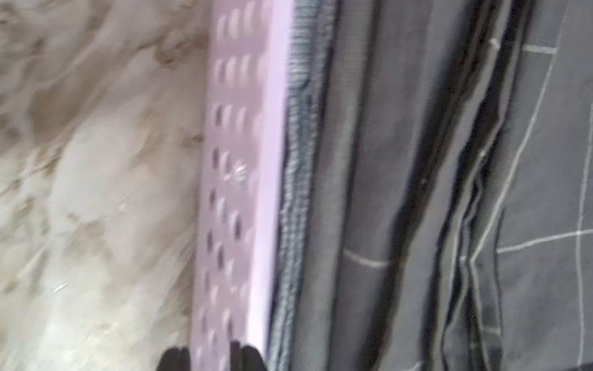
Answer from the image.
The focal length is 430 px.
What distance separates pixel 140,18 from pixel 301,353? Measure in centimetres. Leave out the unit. 12.5
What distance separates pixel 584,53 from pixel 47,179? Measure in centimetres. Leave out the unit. 18.7
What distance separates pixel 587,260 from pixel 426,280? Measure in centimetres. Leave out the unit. 7.0
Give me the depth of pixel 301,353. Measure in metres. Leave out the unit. 0.156
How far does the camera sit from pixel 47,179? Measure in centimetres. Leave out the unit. 14.9
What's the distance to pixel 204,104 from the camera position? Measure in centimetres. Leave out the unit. 17.0
